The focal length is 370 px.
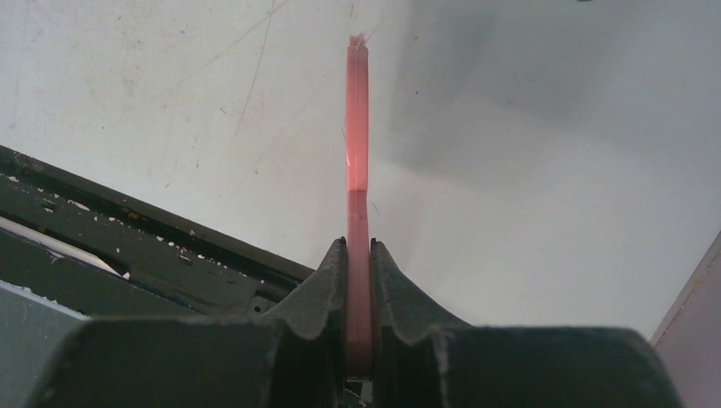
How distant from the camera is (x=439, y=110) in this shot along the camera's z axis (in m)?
0.317

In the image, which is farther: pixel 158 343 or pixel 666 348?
pixel 666 348

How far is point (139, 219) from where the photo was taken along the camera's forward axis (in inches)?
14.72

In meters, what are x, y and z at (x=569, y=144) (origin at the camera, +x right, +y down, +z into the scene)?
(0.176, -0.051, 0.311)

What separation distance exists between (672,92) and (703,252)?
0.144 meters

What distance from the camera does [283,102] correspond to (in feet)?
1.083

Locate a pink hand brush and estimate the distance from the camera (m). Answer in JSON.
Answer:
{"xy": [359, 128], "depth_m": 0.163}

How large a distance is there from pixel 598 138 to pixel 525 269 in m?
0.130

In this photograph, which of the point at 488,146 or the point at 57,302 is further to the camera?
the point at 57,302

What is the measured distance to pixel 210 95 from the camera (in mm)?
336

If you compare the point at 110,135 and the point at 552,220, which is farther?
the point at 110,135

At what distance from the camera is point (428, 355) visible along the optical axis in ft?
0.106

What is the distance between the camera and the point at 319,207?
34.7cm

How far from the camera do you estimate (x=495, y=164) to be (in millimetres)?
322

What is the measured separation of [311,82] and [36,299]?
38.7cm

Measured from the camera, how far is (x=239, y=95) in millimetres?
333

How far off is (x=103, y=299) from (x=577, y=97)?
502mm

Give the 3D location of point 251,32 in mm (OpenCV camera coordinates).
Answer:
(-99, -151, 320)
